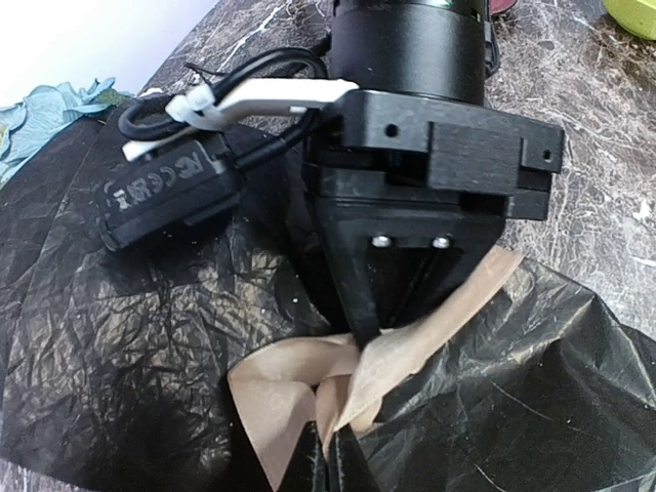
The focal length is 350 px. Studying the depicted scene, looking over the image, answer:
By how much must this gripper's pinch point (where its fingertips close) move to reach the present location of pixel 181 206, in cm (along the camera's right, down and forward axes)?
(-4.5, -6.7, 1.0)

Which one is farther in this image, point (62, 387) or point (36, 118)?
point (36, 118)

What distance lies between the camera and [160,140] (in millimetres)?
96

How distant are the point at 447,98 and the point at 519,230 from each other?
0.13m

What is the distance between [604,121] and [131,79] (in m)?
0.53

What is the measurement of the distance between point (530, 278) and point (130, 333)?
21.3cm

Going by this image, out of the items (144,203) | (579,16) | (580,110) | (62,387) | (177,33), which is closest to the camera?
(144,203)

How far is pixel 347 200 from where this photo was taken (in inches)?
3.88

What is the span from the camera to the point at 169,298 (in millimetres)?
171

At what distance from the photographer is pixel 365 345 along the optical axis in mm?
131

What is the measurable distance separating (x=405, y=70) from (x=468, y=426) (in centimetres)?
15.9

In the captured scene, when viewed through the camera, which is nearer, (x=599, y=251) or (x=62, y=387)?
(x=62, y=387)

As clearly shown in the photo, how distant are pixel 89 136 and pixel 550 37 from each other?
38.4 cm

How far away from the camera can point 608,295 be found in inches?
6.01

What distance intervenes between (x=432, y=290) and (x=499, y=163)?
0.06m

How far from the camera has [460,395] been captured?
0.507 feet

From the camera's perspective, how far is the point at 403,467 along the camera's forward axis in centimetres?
14.3

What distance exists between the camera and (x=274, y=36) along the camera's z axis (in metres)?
0.35

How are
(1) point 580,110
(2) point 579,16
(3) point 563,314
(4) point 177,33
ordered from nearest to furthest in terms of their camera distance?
(3) point 563,314 < (1) point 580,110 < (2) point 579,16 < (4) point 177,33

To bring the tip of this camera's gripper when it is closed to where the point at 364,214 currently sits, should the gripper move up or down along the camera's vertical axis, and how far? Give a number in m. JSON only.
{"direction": "up", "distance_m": 0.063}

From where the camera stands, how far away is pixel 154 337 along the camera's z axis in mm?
162

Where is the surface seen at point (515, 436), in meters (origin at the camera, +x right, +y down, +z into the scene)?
(0.098, 0.095, 0.140)

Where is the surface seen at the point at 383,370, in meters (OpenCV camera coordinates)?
(0.024, 0.045, 0.122)

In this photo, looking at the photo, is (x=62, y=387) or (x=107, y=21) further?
(x=107, y=21)

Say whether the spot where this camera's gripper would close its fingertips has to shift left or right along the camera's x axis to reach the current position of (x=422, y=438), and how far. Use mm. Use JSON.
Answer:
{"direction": "right", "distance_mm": 48}

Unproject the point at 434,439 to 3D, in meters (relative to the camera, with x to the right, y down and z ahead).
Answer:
(0.056, 0.094, 0.148)

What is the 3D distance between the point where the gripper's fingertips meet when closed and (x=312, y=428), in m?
0.01
